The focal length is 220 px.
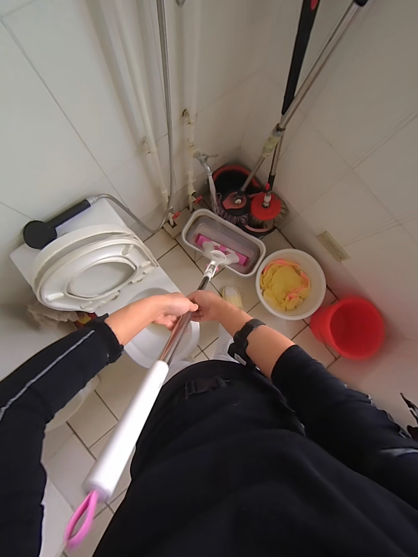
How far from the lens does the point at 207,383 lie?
1.222 feet

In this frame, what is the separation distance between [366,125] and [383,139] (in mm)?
68

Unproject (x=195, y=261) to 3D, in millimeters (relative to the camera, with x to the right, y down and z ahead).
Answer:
(-77, -100, 1302)

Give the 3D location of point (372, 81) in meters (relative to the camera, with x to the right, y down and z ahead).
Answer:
(0.422, -0.509, 0.580)

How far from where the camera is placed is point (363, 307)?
3.616 feet

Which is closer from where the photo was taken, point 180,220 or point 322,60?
point 322,60

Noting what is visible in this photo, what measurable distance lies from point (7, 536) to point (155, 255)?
47.84 inches

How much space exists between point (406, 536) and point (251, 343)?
278 mm

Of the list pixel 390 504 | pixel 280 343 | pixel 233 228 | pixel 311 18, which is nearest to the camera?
pixel 390 504

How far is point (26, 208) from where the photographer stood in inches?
22.92

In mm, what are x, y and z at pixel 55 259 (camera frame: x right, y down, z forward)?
(-374, -47, 545)

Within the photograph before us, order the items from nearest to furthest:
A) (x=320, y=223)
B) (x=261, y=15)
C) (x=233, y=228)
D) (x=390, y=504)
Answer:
(x=390, y=504)
(x=261, y=15)
(x=320, y=223)
(x=233, y=228)

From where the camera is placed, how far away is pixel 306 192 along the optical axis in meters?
0.984

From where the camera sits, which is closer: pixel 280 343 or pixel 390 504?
pixel 390 504

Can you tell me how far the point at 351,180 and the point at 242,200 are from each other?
0.471 m

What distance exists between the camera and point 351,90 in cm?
62.6

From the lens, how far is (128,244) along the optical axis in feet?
2.099

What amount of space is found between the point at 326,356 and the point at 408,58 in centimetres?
123.1

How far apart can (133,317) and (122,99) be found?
0.526m

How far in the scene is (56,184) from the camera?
62.1 cm

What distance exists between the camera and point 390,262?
0.900 metres

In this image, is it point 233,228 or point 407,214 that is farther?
point 233,228

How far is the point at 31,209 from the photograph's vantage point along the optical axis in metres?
0.594
